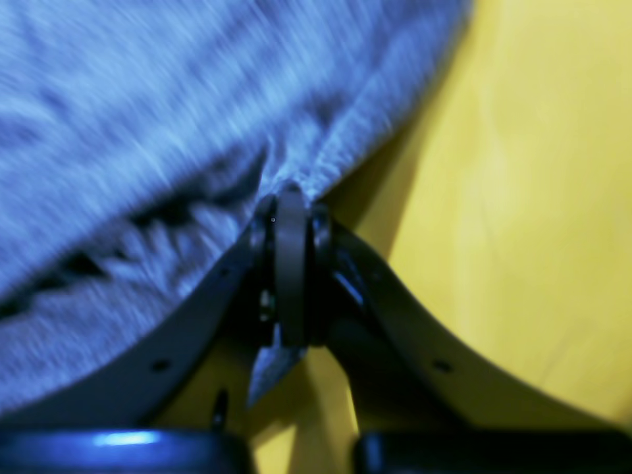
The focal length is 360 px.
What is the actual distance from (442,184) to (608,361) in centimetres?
8.6

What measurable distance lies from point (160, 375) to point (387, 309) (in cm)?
4.2

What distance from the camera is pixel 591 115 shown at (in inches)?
5.50

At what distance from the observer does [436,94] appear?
153mm

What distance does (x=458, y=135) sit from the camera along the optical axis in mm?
150

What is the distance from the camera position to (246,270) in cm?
8.6

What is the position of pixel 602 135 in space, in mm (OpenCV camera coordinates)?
(111, -39, 137)

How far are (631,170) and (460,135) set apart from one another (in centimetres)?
6.3

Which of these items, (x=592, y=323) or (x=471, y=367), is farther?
(x=592, y=323)

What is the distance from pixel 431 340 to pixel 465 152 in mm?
107

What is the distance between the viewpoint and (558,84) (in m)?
0.14

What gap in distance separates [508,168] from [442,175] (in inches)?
0.99

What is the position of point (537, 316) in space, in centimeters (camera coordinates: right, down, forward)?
(8.1, 2.9, 13.0)

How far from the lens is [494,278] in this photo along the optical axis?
136 millimetres

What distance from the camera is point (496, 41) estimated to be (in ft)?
0.50

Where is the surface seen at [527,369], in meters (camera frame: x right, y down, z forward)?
(0.076, 0.047, 0.127)

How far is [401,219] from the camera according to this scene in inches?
5.90

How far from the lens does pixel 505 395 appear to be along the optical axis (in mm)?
52

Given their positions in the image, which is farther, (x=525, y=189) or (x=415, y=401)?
(x=525, y=189)

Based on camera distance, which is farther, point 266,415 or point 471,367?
point 266,415

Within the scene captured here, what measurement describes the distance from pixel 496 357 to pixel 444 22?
5.47 inches
